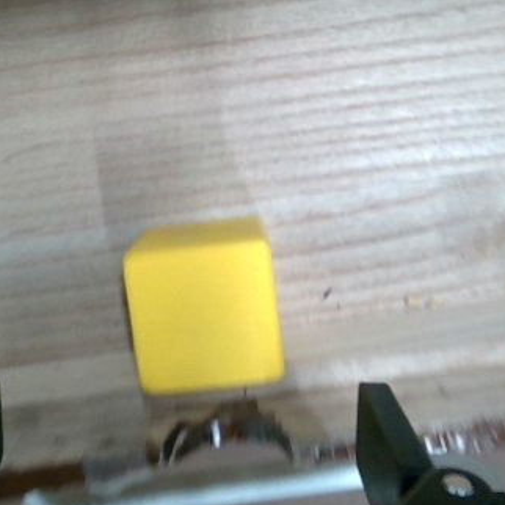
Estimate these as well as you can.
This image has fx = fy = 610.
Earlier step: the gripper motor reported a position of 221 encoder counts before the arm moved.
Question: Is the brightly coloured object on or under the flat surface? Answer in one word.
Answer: On

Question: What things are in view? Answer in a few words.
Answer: Yellow cube, wooden surface, black gripper finger, shiny metallic parts

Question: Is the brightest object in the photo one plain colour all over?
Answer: Yes, it is one plain colour all over.

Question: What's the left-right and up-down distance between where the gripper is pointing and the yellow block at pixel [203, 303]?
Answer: Right by 4 mm, up by 13 mm.

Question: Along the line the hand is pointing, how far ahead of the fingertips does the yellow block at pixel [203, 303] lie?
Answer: 40 mm.

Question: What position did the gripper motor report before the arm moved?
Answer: The gripper motor reported a position of 221 encoder counts.

